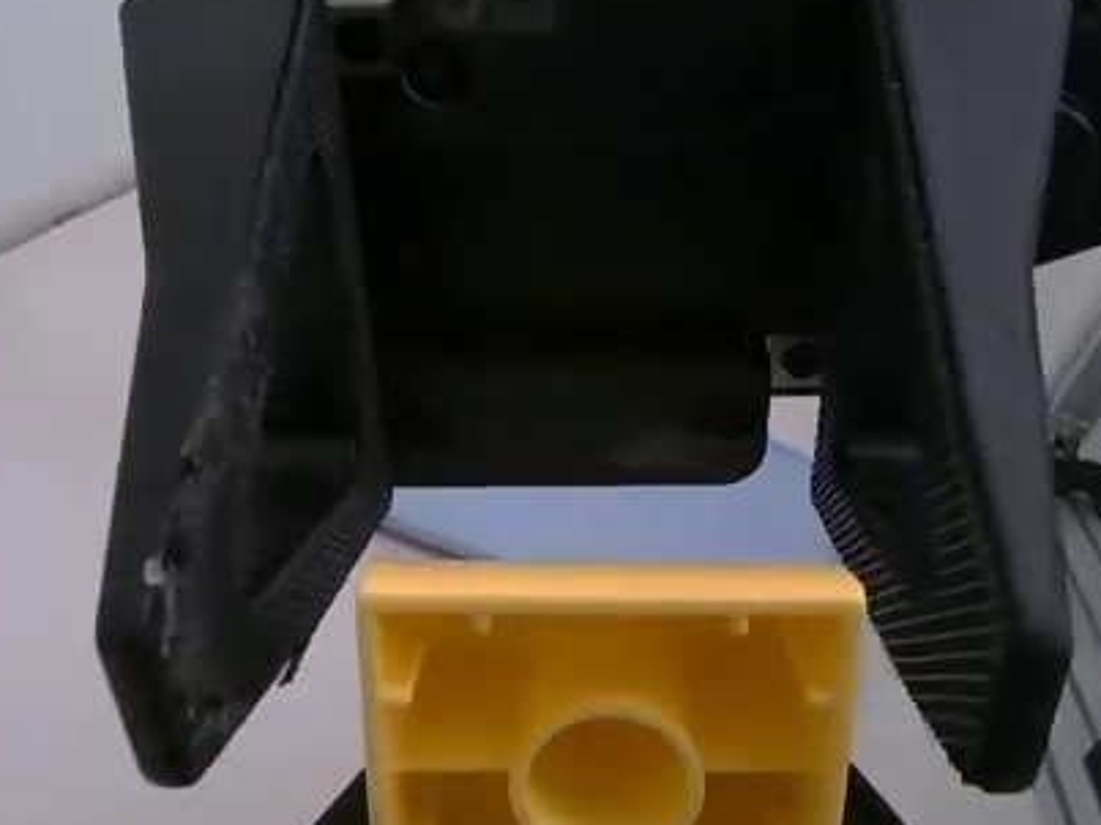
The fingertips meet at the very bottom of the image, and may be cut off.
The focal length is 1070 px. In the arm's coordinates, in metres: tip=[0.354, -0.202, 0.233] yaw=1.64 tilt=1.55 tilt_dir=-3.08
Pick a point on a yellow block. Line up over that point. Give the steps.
Yellow block: at (613, 815)
Spot straight below the gripper: (602, 815)
Gap right in the image ~ -0.004 m
Gap up in the image ~ -0.012 m
Image right, in the arm's axes = (cos(yaw), sin(yaw)) = (cos(1.64), sin(1.64)) = (-0.069, 0.998)
Image up, in the arm's axes = (-sin(yaw), cos(yaw)) = (-0.998, -0.069)
Move = gap right * image right + gap up * image up = -0.004 * (-0.069, 0.998) + (-0.012) * (-0.998, -0.069) = (0.012, -0.003) m
New position = tip + move = (0.354, -0.202) + (0.012, -0.003) = (0.366, -0.205) m
Distance to move = sqrt(0.012**2 + (-0.003)**2) = 0.012 m
Lined up already (within 0.02 m)? 0.012 < 0.02, so yes
